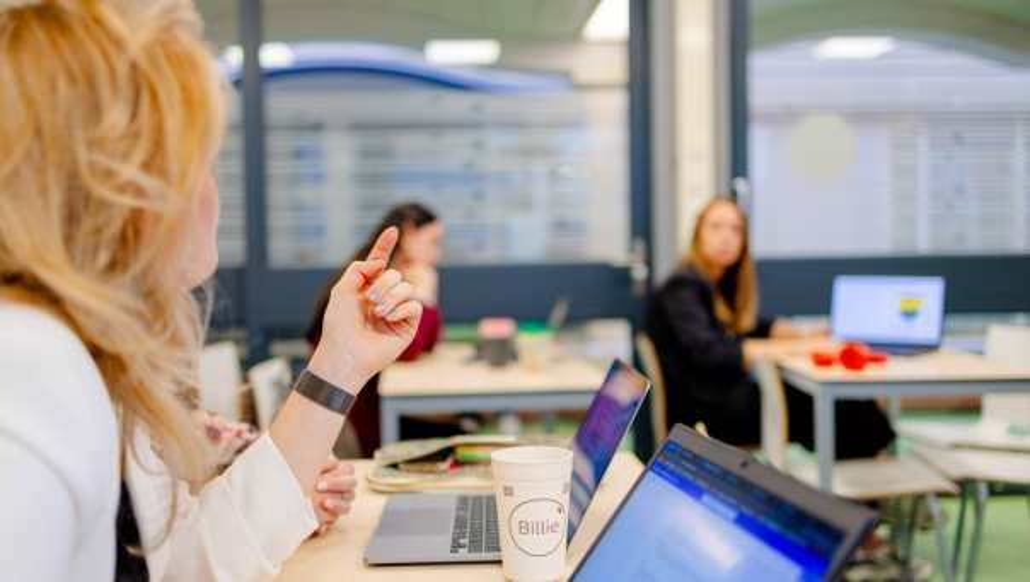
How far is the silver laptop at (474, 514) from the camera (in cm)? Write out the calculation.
Edge pixels: (364, 558), (650, 385)
Actual span ≈ 45.2 cm
Span in the image = √((650 - 364)² + (558 - 385)²) = 334 px
Focal length ≈ 1070 px
Depth = focal length × actual span / span in the image = 1070 × 45.2 / 334 = 144.8 cm
